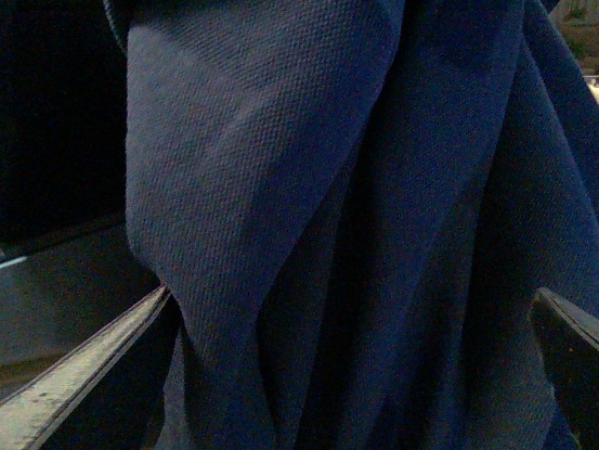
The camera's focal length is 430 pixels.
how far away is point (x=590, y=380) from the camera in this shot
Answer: 3.2 inches.
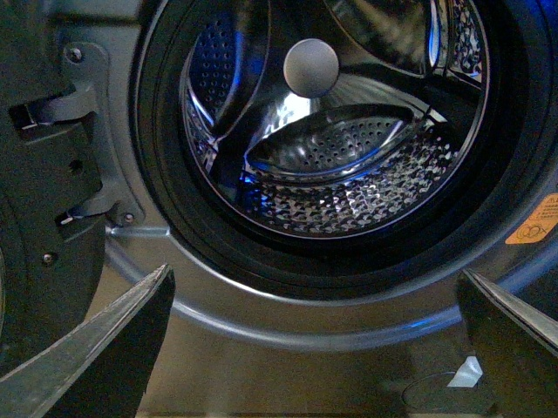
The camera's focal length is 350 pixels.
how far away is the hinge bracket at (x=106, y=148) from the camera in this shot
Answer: 11.3 inches.
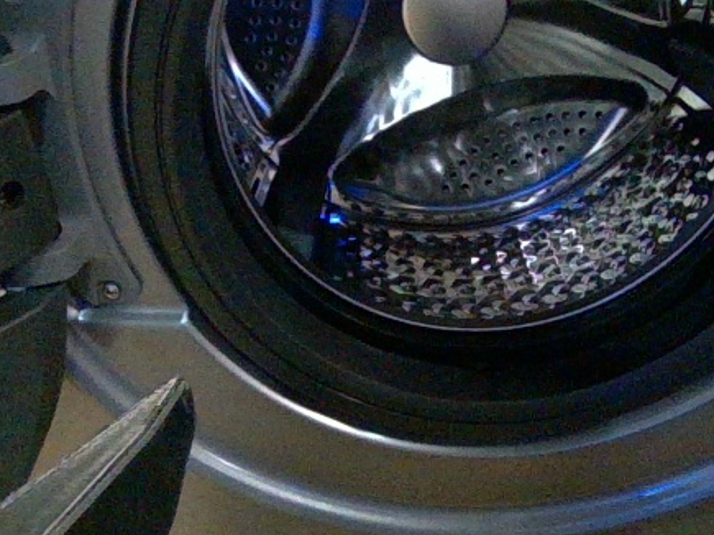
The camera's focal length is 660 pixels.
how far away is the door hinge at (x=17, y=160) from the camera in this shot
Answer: 10.6 inches.
